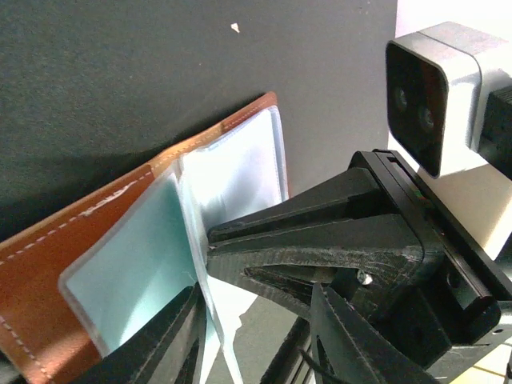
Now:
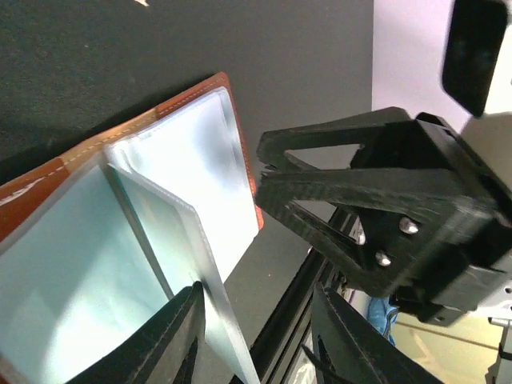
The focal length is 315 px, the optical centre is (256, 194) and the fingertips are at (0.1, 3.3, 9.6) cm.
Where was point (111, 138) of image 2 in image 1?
[186, 148]
